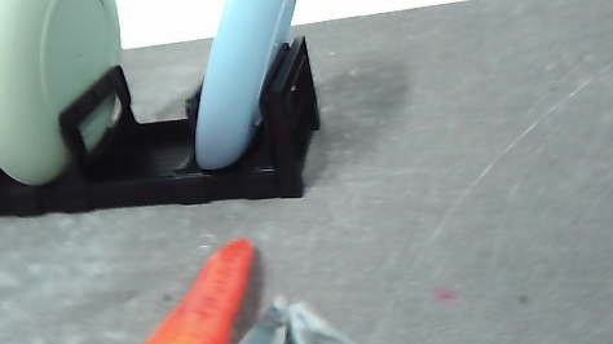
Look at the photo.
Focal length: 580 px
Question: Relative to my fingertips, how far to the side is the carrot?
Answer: Left by 1.8 inches.

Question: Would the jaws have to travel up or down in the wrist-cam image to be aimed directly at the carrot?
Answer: Down.

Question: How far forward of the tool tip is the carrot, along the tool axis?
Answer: 4.6 inches.

